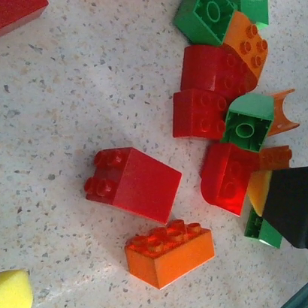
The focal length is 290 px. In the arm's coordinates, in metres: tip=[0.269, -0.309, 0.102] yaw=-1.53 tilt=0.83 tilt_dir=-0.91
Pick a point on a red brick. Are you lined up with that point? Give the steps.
Red brick: pixel (136, 184)
Where the gripper would land, going straight down: (64, 238)
Error right in the image: about 0.025 m
Error up in the image: about 0.031 m
Image right, in the arm's axes = (cos(yaw), sin(yaw)) = (cos(-1.53), sin(-1.53)) = (0.041, -0.999)
Image up, in the arm's axes = (-sin(yaw), cos(yaw)) = (0.999, 0.041)
Move = error right * image right + error up * image up = 0.025 * (0.041, -0.999) + 0.031 * (0.999, 0.041) = (0.032, -0.024) m
Target = tip + move = (0.269, -0.309) + (0.032, -0.024) = (0.301, -0.333) m
Distance to move = sqrt(0.032^2 + (-0.024)^2) = 0.040 m
Lined up (within 0.02 m)? 0.040 >= 0.02, so no
